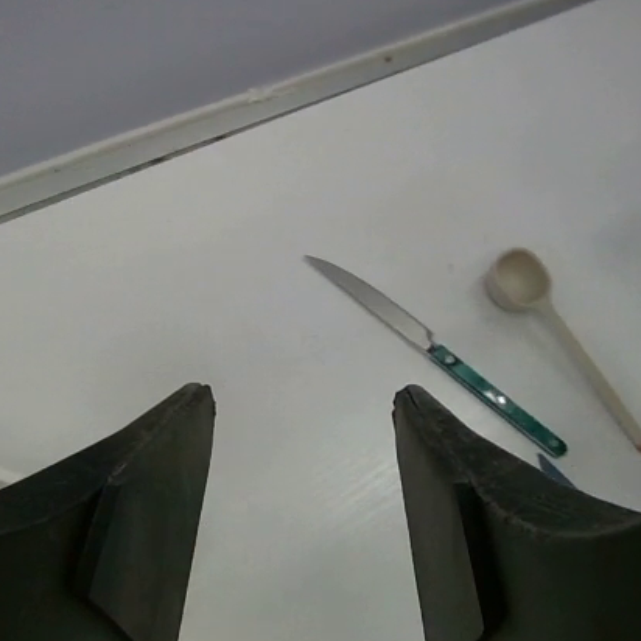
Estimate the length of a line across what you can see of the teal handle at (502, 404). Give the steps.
True size ≈ 11.8 cm
Opposite edges: (431, 347), (563, 454)
Size in pixels = sqrt((563 - 431)^2 + (454 - 347)^2) = 170 px
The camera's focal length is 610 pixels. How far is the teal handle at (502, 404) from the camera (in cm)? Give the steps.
Distance from the camera = focal length * true size / size in pixels = 610 * 11.8 / 170 = 42.3 cm
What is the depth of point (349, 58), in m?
0.580
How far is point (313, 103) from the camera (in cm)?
55.3
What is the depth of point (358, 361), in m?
0.436
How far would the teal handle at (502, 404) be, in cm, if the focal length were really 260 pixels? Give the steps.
Distance from the camera = focal length * true size / size in pixels = 260 * 11.8 / 170 = 18.0 cm
